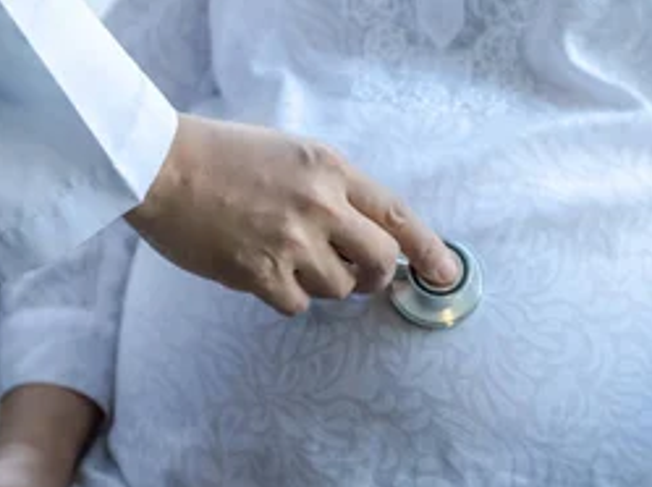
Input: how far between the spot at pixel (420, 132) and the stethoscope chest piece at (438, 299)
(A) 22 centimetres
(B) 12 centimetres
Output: B
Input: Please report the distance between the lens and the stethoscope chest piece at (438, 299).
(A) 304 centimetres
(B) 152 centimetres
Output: B
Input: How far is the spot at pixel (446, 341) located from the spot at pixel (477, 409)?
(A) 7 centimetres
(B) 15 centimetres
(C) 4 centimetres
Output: C
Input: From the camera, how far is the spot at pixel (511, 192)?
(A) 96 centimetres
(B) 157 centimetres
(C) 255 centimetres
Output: B
